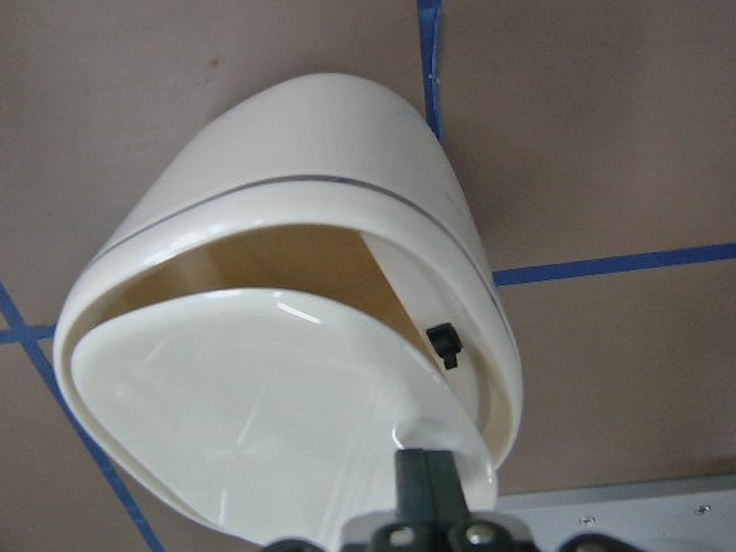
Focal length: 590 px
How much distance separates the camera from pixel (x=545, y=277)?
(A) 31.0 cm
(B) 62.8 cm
A
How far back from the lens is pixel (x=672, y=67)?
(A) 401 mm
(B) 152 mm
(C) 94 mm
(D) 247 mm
D
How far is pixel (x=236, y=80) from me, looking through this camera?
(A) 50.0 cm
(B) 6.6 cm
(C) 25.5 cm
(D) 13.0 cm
C
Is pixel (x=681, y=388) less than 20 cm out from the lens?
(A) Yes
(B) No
B
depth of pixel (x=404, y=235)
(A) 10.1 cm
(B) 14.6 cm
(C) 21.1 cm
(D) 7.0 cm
B
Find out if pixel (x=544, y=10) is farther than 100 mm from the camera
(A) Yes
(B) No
A
